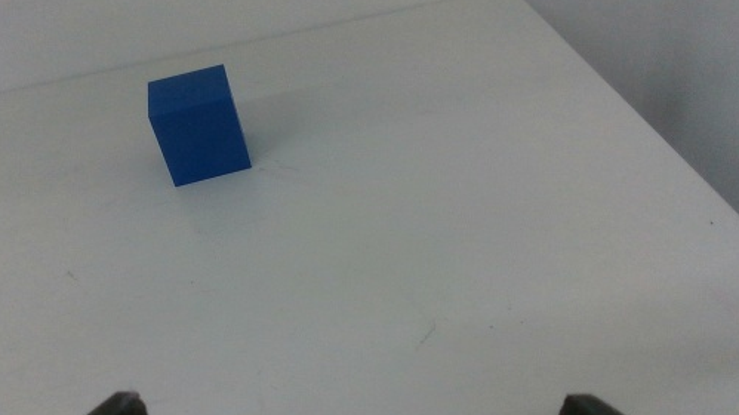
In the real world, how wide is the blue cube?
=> 52 millimetres.
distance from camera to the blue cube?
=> 411 millimetres.
